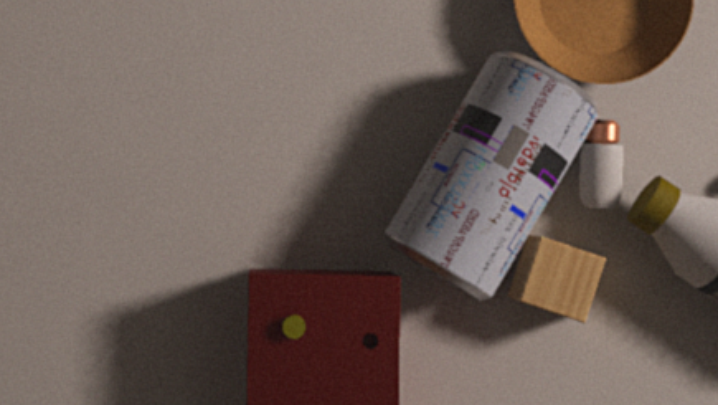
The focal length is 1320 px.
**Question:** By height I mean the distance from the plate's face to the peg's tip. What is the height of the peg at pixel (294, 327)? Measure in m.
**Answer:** 0.006

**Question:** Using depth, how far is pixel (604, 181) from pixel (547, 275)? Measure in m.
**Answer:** 0.063

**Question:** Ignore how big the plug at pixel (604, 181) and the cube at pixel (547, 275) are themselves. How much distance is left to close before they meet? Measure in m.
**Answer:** 0.024

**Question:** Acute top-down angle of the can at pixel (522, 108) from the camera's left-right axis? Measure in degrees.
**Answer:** 59

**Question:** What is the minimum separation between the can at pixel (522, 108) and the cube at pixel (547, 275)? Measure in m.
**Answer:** 0.006

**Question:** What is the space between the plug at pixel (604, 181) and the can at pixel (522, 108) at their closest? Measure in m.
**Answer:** 0.006

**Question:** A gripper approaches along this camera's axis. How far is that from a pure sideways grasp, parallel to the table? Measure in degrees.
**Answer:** 86

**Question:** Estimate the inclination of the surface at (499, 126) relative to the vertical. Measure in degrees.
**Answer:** 66

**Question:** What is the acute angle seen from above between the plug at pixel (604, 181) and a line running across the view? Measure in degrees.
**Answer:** 87

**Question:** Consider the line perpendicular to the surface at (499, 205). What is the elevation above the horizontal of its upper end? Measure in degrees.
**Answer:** 77

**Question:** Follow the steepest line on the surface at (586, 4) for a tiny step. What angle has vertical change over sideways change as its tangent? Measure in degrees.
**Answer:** 0

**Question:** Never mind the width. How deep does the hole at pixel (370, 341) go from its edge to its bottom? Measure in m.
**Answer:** 0.009

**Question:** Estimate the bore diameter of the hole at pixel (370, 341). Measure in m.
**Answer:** 0.009

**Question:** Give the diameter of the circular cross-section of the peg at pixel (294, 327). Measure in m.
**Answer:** 0.012

